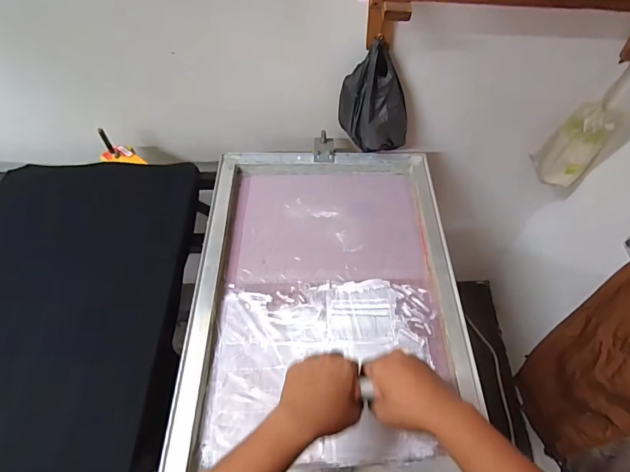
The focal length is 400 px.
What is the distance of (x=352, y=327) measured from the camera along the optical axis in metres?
0.698

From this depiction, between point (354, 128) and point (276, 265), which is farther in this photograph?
point (354, 128)

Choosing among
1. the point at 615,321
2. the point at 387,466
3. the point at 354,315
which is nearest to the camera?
the point at 387,466

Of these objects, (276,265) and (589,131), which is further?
(589,131)

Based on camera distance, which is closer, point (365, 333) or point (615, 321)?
point (365, 333)

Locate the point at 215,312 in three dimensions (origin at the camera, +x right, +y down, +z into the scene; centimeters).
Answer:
(-17.0, 13.1, 71.8)

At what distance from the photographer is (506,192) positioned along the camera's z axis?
4.203 ft

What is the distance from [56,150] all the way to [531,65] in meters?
1.347

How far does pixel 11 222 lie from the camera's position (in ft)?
2.501

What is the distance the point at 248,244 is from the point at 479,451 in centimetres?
54.7

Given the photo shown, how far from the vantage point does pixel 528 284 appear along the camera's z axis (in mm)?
1324

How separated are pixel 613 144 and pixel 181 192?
0.983m

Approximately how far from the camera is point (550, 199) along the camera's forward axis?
115.9 centimetres

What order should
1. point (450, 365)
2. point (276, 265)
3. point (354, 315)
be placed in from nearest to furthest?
point (450, 365)
point (354, 315)
point (276, 265)

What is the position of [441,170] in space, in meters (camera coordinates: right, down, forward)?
(0.451, -0.233, 1.404)

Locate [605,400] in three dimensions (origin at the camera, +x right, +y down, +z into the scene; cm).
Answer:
(67.7, 38.3, 87.8)

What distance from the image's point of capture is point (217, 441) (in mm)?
602

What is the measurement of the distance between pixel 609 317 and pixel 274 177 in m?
0.844

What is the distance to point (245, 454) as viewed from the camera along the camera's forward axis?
1.330 ft

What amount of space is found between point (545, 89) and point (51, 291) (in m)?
1.173

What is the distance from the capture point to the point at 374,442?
58.7 centimetres

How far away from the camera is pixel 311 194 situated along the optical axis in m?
0.883

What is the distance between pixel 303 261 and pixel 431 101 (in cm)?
73.1
